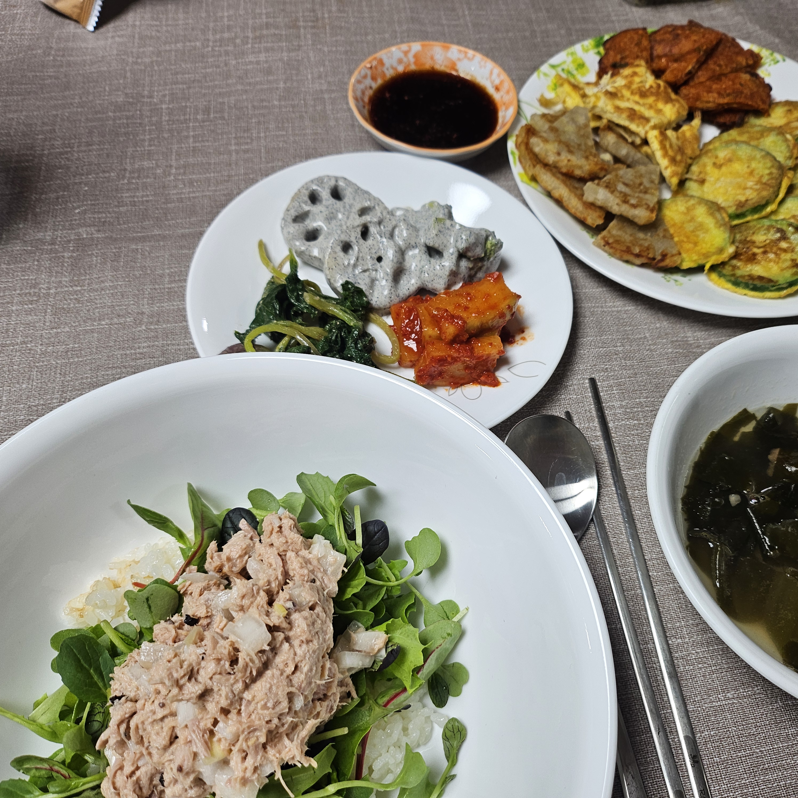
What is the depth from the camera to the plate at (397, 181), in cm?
33.9
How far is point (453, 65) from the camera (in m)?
0.380
